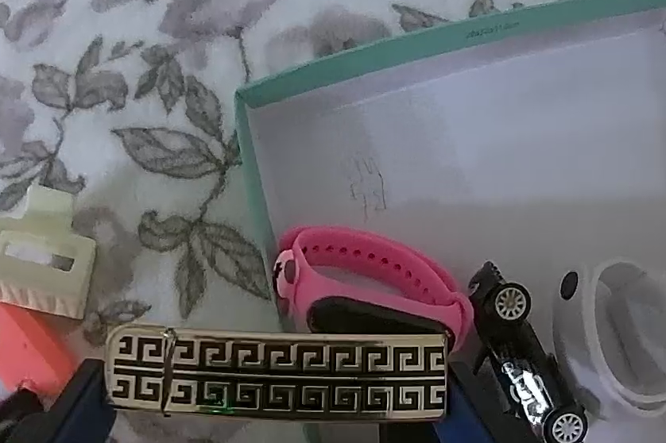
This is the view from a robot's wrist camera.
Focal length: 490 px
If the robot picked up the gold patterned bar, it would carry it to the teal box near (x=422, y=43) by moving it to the right in the frame.
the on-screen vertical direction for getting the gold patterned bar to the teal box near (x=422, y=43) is up
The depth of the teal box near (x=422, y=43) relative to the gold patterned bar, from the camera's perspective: farther.
